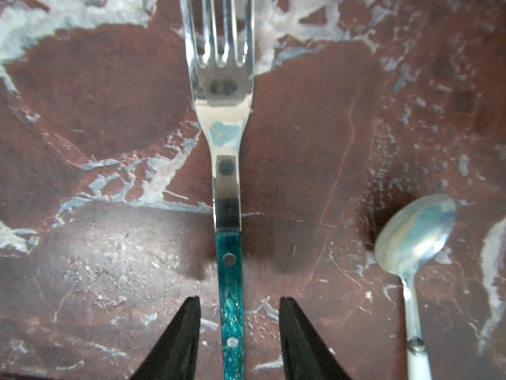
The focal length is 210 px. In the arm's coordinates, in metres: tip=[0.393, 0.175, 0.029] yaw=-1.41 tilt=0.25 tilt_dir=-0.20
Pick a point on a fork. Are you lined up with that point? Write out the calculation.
Fork: at (229, 279)
Going straight down, the gripper lands at: (238, 293)
Error right in the picture ≈ -0.004 m
Error up in the picture ≈ 0.008 m
Picture right, in the arm's axes = (cos(yaw), sin(yaw)) = (cos(-1.41), sin(-1.41)) = (0.160, -0.987)
Picture up, in the arm's axes = (-sin(yaw), cos(yaw)) = (0.987, 0.160)
Move = error right * picture right + error up * picture up = -0.004 * (0.160, -0.987) + 0.008 * (0.987, 0.160) = (0.007, 0.005) m
Target = tip + move = (0.393, 0.175) + (0.007, 0.005) = (0.400, 0.180) m
Length of the move = sqrt(0.007^2 + 0.005^2) = 0.009 m
Lined up (within 0.02 m)? 0.009 < 0.02, so yes
